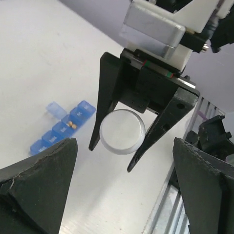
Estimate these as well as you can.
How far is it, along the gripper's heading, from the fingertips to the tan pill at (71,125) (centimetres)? Roughly 17.5 cm.
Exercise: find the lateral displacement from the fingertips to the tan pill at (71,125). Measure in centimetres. 11.9 cm left.
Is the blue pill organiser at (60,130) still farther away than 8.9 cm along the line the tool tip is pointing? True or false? True.
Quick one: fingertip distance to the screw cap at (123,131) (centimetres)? Roughly 4.3 cm.
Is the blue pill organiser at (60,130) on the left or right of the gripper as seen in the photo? Left.
